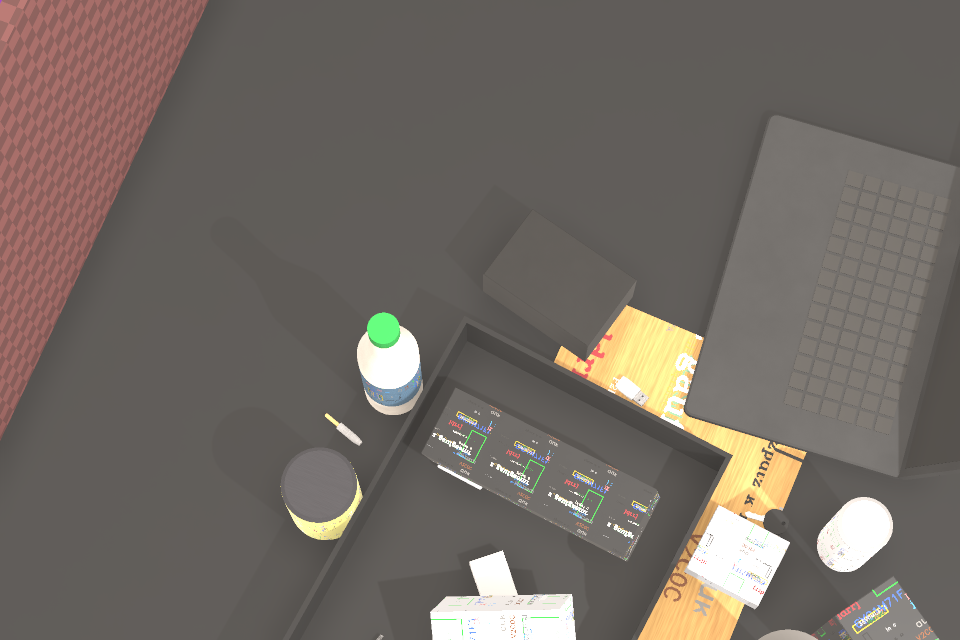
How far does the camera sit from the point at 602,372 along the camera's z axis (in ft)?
7.126

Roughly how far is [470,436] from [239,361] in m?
0.278

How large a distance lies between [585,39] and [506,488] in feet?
1.728

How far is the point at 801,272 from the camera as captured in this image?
2.187 m

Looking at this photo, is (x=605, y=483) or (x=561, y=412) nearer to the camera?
(x=605, y=483)

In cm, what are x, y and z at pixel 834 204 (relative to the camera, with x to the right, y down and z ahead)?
(37.1, -12.1, 220.7)

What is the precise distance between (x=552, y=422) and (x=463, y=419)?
0.133 metres

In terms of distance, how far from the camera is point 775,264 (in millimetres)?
2190

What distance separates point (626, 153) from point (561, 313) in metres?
0.217

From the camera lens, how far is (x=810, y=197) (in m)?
2.209

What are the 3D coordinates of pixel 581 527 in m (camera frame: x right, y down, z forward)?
(0.097, 0.199, 2.023)

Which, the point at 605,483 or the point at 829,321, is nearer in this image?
the point at 605,483

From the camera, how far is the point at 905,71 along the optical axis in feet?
7.417

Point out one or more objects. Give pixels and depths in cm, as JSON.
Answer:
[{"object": "box", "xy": [737, 557], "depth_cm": 209.4}, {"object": "plug", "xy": [345, 430], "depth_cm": 215.0}]

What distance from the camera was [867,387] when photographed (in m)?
2.154

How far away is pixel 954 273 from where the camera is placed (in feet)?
7.158

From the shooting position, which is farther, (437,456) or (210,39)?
(210,39)

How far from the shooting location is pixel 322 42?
2.271 metres
